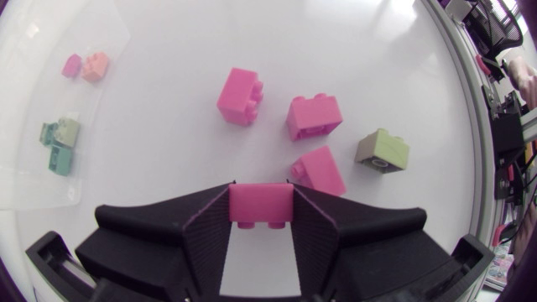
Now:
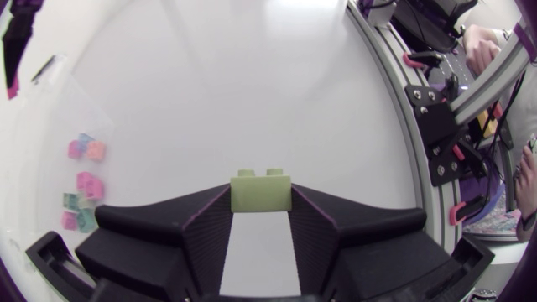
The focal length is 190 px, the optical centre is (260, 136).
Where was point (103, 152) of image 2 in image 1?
[105, 68]
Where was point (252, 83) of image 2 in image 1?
[334, 20]
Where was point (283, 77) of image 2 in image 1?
[370, 27]
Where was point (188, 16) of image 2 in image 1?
out of view
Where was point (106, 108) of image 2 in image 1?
[125, 22]
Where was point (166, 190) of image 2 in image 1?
[186, 131]
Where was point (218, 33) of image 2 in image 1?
out of view
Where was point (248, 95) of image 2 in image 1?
[331, 30]
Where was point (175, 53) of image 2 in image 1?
out of view
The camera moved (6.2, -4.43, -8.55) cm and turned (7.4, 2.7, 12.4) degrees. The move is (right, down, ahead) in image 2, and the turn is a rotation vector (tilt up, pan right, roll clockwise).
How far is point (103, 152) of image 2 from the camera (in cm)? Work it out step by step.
Same point in image 1: (105, 68)
Lens distortion: too large to triangulate
Depth by eye ≈ 25.6 cm
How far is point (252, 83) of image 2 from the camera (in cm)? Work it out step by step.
Same point in image 1: (334, 20)
Lens distortion: too large to triangulate
Depth by eye ≈ 28.7 cm
